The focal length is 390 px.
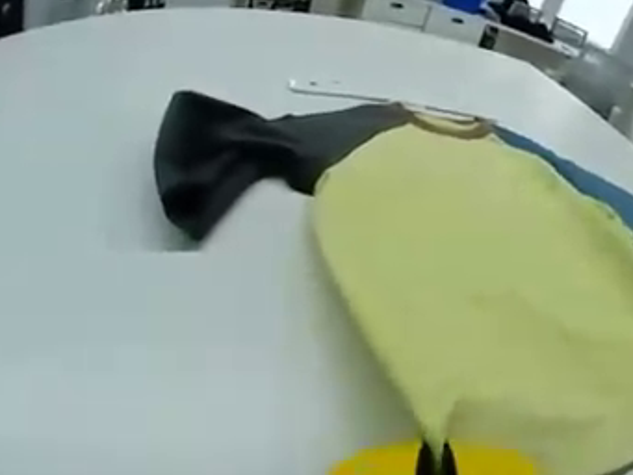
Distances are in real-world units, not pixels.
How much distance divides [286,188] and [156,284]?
0.129m

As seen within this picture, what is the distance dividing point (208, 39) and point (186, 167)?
496mm

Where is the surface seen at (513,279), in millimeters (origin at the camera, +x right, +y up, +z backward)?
(134, -28, -243)

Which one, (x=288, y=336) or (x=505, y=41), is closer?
(x=288, y=336)

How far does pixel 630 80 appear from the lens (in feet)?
6.502

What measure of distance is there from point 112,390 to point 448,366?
17.6 cm

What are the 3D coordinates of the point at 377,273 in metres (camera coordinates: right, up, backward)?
(0.037, -0.022, -0.236)

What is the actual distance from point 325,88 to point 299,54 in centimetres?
16.0

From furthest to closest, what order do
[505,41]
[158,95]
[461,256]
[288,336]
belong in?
[505,41]
[158,95]
[461,256]
[288,336]

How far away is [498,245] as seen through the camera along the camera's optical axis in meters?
0.270

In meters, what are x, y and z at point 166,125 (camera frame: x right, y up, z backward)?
(-0.125, 0.089, -0.291)

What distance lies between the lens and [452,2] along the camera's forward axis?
2161mm

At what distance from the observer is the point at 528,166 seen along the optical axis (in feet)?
1.269

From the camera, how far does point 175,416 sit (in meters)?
0.168

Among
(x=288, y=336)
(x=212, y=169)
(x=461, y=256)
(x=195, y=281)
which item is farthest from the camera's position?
(x=212, y=169)

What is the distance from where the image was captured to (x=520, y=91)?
2.229ft

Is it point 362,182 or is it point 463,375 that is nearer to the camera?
point 463,375

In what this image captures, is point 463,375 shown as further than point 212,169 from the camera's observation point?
No

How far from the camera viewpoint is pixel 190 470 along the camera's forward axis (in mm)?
149

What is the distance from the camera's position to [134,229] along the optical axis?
0.260 meters

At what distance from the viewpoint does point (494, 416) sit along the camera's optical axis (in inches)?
6.08

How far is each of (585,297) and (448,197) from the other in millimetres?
139

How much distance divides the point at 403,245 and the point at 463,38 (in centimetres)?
241.9
